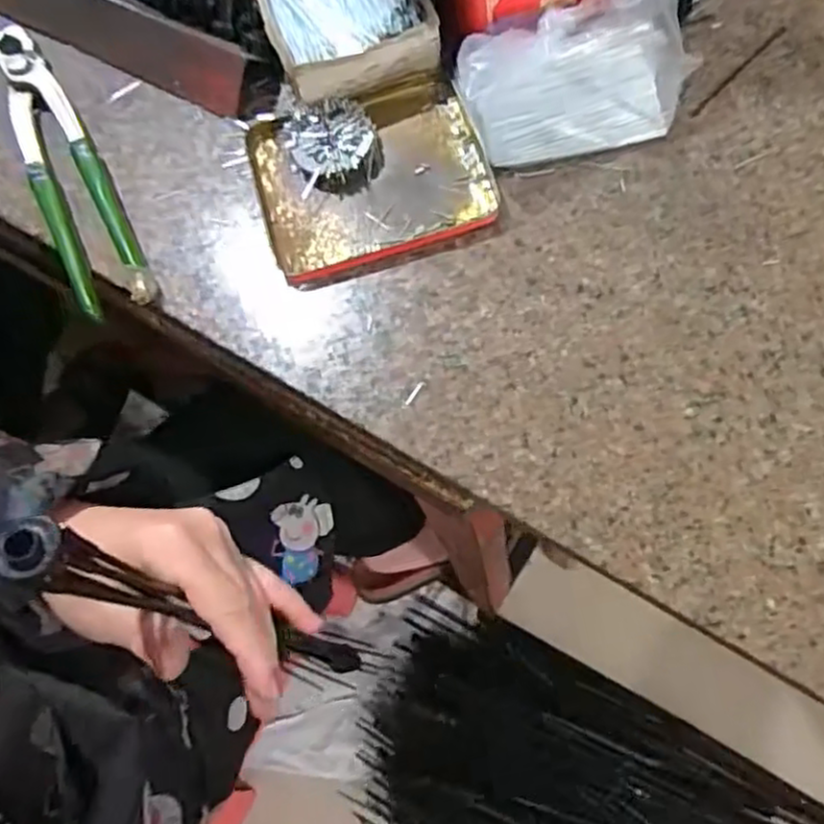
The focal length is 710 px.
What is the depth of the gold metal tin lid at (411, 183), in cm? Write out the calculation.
Edges: (259, 211), (482, 151)
Physical size ≈ 12.4 cm
Apparent size = √((482 − 259)² + (211 − 151)²) = 231 px
Distance from the camera = focal length × physical size ÷ apparent size = 710 × 12.4 ÷ 231 = 38.1 cm
